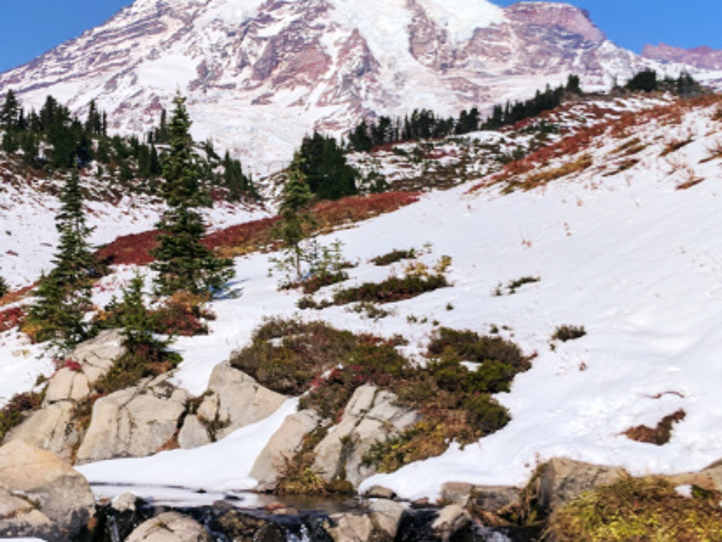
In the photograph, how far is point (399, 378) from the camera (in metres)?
17.7

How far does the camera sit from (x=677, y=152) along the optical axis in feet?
100

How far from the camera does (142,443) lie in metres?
18.6

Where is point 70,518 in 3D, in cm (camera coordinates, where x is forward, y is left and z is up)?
(1278, 553, -471)

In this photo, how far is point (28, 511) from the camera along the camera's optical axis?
1273 cm

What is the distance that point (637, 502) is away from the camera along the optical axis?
37.4ft

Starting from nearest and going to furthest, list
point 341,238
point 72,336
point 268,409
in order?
1. point 268,409
2. point 72,336
3. point 341,238

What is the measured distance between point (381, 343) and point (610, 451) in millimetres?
7871

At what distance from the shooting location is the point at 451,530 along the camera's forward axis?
1224 cm

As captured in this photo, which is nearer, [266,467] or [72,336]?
[266,467]

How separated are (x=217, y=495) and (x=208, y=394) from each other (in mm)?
4588

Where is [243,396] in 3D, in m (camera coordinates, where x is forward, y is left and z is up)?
(19.25, 3.28, -3.48)

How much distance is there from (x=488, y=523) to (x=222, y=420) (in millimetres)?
8581

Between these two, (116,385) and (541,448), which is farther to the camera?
(116,385)

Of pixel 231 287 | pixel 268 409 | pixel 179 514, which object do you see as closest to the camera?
pixel 179 514

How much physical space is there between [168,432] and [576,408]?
10.5 metres

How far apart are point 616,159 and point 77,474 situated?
93.3 feet

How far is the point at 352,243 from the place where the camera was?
35785 mm

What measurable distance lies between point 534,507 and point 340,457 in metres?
4.82

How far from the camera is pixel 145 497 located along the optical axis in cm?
1501

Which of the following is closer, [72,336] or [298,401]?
[298,401]

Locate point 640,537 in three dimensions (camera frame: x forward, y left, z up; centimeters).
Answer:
(1081, -407, -396)

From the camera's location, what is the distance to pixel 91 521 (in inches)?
507
